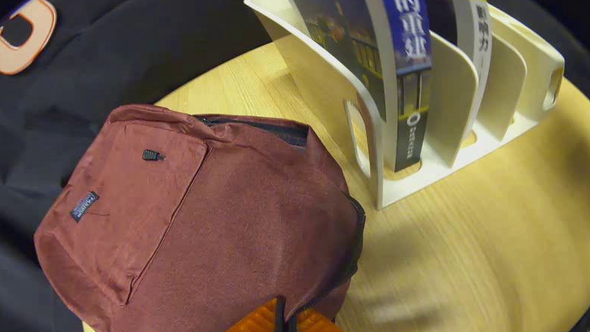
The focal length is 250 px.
> How far from the camera would you say the surface at (363, 171) is?
1: 86.4cm
2: 44.1cm
3: 22.5cm
3
> Give me the range from the camera to the surface at (346, 199).
1: 9.7cm
2: 16.9cm
2
> At what distance from the camera does the surface at (99, 323) appear?
1: 4.1cm
2: 12.1cm
3: 7.0cm
2
> The surface at (217, 82) or the surface at (385, 97), farther from camera?
1: the surface at (385, 97)
2: the surface at (217, 82)
2
> What distance separates the surface at (99, 323) from the surface at (363, 171)?
1: 65.9cm
2: 31.2cm
2
> Judge whether the surface at (401, 307) lies more than 30cm away from the camera.
1: Yes
2: No
2
> Tell me the distance from the camera to the surface at (299, 190).
1: 12.0cm
2: 17.5cm
3: 8.3cm
2
> Any idea how far the surface at (217, 82) is from the surface at (299, 190)?
1: 25.5cm
2: 42.0cm
2
